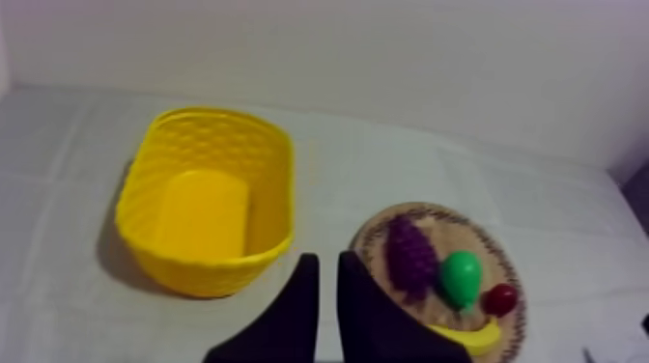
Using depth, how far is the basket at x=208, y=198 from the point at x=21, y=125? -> 38 centimetres
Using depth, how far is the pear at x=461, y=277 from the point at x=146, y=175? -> 45 centimetres
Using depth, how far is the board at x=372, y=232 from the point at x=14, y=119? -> 65 centimetres
